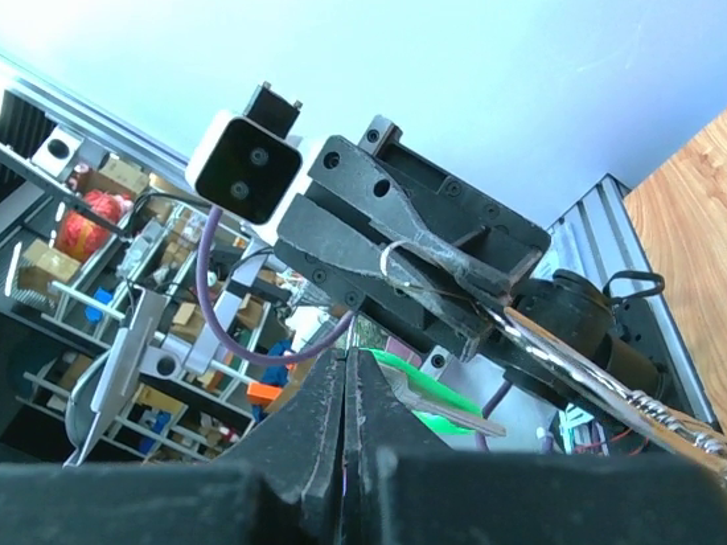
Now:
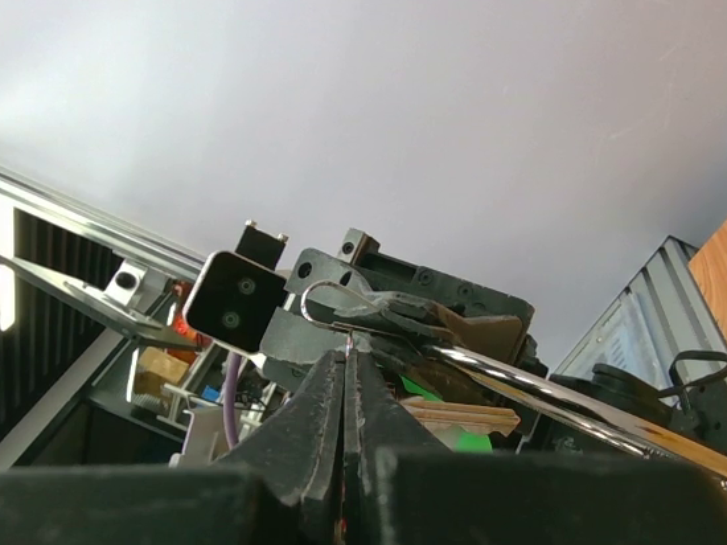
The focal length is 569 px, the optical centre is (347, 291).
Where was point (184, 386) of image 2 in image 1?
[74, 286]
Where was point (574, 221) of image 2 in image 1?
[527, 147]
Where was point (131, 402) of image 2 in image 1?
[11, 298]
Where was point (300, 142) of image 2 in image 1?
[272, 22]
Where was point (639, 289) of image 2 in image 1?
[573, 220]
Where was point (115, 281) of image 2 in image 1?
[46, 147]
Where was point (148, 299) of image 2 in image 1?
[80, 173]
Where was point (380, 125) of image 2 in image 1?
[359, 18]
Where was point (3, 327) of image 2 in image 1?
out of view
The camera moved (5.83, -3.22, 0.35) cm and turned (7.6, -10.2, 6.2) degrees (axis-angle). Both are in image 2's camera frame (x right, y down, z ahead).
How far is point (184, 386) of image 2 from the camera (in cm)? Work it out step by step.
In image 1: (74, 286)
Lens distortion: small
Corrected for the turn = (74, 286) rotated by (-7.6, 10.2, -6.2) degrees = (193, 382)
Shift in x = 193 - 184 = 9 px, too small to triangulate
Depth ~ 458.9 cm
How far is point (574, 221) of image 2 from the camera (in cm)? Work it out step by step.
In image 1: (527, 147)
Lens distortion: small
Corrected for the turn = (527, 147) rotated by (-7.6, 10.2, -6.2) degrees = (626, 193)
Shift in x = 626 - 574 = 52 px
Pixels from centre = 626 - 347 = 279 px
Depth = (focal length * move right - pixels from centre * move ahead) / shift = (569 * 5.83 - 279 * 0.35) / 52 = (3317.27 - 97.65) / 52 = 3219.62 / 52 = 61.9 cm
